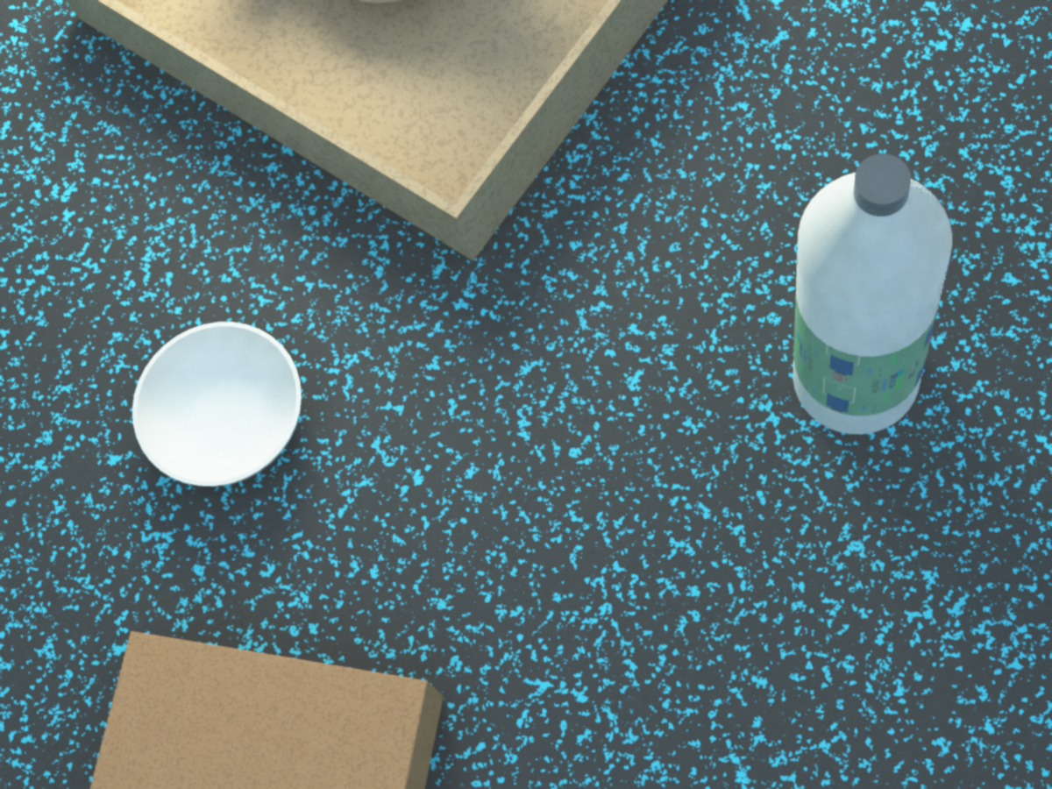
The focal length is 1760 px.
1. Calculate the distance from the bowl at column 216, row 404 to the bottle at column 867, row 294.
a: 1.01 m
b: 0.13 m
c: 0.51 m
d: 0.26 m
c
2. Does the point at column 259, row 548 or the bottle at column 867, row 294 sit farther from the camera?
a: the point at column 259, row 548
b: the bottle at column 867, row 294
a
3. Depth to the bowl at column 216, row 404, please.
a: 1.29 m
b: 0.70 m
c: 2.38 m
a
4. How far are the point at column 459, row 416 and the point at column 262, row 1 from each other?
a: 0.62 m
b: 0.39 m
b
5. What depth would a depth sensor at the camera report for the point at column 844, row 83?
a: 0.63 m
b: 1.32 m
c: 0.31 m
b
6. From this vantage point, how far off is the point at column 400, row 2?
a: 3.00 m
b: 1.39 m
b
